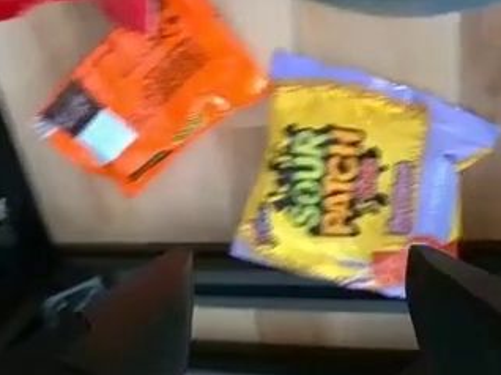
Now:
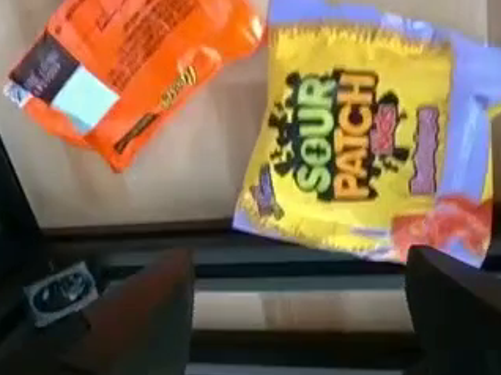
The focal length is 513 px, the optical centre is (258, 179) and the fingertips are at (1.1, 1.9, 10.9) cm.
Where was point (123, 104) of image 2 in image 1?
[140, 141]
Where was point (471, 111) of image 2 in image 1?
[441, 166]
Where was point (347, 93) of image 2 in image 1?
[337, 146]
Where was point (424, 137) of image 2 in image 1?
[401, 187]
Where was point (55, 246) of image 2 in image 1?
[71, 260]
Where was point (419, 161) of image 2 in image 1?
[396, 206]
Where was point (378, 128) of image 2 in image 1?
[362, 177]
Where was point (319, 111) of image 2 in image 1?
[311, 159]
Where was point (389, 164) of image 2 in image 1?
[371, 207]
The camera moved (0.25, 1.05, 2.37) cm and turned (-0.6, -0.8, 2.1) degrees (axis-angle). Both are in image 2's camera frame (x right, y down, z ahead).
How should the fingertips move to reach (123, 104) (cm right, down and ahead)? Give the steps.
Match in image 1: (140, 141)
Lens distortion: small
Without the rotation = (140, 141) rotated by (0.6, 0.8, -2.1) degrees = (146, 140)
Disparity in y = 140 - 104 = 36 px
Pixels from centre = 140 - 179 = -39 px
Depth = (focal length * move down - pixels from centre * move ahead) / disparity = (513 * 1.05 - (-39) * 2.37) / 36 = (538.65 - (-92.43)) / 36 = 631.08 / 36 = 17.5 cm
Right of the camera = (x - centre x) * depth / focal length = (123 - 258) * 17.5 / 513 = -4.6 cm
Down from the camera = (y - centre y) * depth / focal length = (104 - 179) * 17.5 / 513 = -2.6 cm
Offset = (right, down, depth) - fingertips = (-4.6, -2.6, 17.5) - (1.1, 1.9, 10.9) = (-5.7, -4.5, 6.6) cm
If I closed now, would that point be between the fingertips? no
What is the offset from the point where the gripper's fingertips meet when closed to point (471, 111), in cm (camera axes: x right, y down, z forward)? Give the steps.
Match in image 1: (441, 166)
Lens distortion: small
Without the rotation = (441, 166) rotated by (0.6, 0.8, -2.1) degrees = (448, 154)
Disparity in y = 154 - 111 = 43 px
Pixels from centre = 154 - 179 = -25 px
Depth = (focal length * move down - pixels from centre * move ahead) / disparity = (513 * 1.05 - (-25) * 2.37) / 43 = (538.65 - (-59.25)) / 43 = 597.9 / 43 = 13.9 cm
Right of the camera = (x - centre x) * depth / focal length = (471 - 258) * 13.9 / 513 = 5.8 cm
Down from the camera = (y - centre y) * depth / focal length = (111 - 179) * 13.9 / 513 = -1.8 cm
Offset = (right, down, depth) - fingertips = (5.8, -1.8, 13.9) - (1.1, 1.9, 10.9) = (4.7, -3.7, 3.0) cm
If I closed now, would that point be between the fingertips? no
